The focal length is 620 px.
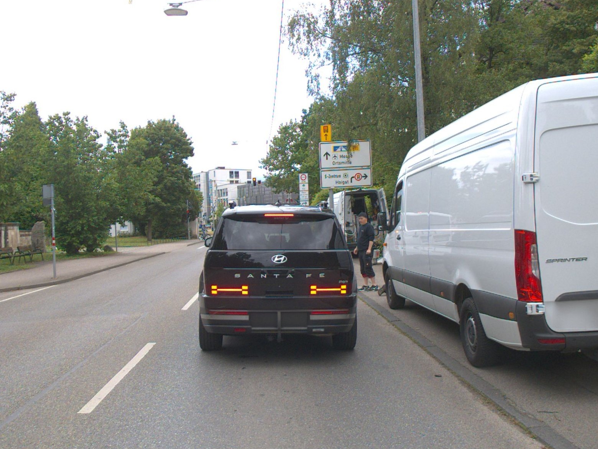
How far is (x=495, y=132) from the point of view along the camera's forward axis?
5945mm

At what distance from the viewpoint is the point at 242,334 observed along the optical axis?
22.3 ft

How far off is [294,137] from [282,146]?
1857 mm

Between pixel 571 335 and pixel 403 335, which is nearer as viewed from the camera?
pixel 571 335

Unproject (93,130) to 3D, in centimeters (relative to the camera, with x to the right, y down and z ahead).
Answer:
(-1118, -488, 3337)

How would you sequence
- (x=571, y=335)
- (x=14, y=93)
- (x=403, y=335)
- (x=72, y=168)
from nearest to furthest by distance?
(x=571, y=335) → (x=403, y=335) → (x=14, y=93) → (x=72, y=168)

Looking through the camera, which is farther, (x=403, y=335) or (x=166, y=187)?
(x=166, y=187)

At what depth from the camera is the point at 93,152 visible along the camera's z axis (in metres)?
34.0

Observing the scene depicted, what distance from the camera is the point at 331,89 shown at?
25810mm

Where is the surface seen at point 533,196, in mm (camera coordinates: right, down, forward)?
(1933, -220, 5152)

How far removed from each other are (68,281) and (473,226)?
54.1 ft

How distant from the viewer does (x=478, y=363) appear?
6611 mm

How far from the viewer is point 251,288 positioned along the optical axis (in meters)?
6.67

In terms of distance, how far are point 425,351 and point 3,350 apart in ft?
17.3

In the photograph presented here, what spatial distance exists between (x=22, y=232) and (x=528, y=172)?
4434cm

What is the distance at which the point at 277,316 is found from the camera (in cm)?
666

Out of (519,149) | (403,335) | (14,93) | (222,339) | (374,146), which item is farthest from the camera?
(374,146)

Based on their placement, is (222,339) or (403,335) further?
(403,335)

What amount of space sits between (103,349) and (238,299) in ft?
6.60

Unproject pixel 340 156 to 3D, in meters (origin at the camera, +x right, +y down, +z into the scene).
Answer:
(1.61, -2.50, 24.12)

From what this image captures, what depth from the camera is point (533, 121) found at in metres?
5.21

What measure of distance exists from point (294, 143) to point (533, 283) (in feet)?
191

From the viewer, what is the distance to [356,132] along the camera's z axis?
26942 millimetres
